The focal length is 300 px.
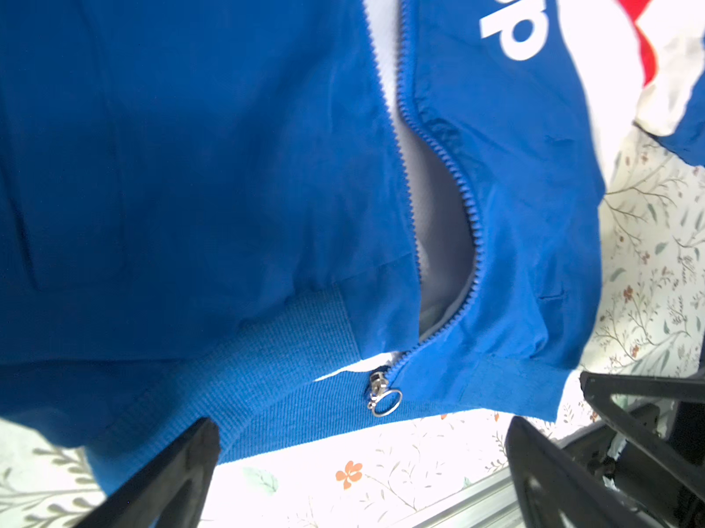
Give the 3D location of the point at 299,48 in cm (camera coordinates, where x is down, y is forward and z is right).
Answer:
(-8.3, 12.2, -2.2)

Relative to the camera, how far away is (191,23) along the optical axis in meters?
0.107

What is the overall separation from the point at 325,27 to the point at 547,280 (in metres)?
0.200

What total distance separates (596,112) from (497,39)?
98 mm

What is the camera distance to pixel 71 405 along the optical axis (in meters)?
0.104

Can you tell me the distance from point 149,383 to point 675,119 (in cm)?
41.8

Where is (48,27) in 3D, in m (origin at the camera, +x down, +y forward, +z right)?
(-0.069, 0.094, -0.094)

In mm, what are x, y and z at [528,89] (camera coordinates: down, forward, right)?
(-97, 173, 105)

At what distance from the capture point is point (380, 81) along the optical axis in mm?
143

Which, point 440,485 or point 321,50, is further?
point 440,485

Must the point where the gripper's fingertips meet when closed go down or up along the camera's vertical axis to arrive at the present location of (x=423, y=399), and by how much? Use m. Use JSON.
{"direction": "down", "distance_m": 0.034}

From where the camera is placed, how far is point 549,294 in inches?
8.27

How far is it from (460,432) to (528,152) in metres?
0.194

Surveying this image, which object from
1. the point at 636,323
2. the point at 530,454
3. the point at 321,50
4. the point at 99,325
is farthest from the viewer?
the point at 636,323

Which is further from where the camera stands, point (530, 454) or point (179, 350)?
point (179, 350)

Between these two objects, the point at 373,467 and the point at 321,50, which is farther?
the point at 373,467

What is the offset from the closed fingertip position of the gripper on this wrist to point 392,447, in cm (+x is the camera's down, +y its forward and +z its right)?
(6.6, 10.5, 2.5)

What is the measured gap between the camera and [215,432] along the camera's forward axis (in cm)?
9.7

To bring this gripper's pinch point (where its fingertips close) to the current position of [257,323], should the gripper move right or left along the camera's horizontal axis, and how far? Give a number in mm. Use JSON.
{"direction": "left", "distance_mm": 42}

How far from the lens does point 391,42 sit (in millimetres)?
149

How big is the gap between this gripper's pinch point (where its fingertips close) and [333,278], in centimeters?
6.0

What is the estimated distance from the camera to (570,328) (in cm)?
22.1

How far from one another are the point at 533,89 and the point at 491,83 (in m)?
0.035

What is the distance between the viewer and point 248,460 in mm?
159

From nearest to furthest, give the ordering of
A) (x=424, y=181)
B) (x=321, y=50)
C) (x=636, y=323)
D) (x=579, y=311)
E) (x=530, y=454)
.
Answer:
(x=530, y=454) < (x=321, y=50) < (x=424, y=181) < (x=579, y=311) < (x=636, y=323)

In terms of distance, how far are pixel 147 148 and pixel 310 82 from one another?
66 mm

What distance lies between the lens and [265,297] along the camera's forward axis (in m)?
0.122
